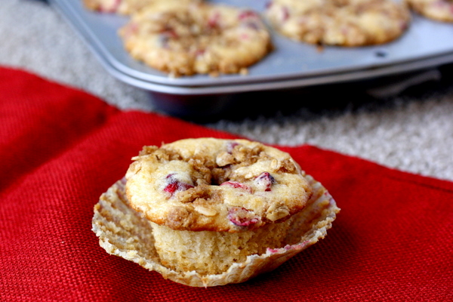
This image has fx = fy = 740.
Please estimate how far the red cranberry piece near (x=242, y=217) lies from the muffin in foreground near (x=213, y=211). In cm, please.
1.2
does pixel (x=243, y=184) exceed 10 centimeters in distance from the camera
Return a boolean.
True
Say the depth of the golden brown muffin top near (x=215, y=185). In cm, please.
32.2
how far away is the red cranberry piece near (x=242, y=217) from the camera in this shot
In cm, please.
29.6
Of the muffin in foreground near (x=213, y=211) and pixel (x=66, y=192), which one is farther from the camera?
pixel (x=66, y=192)
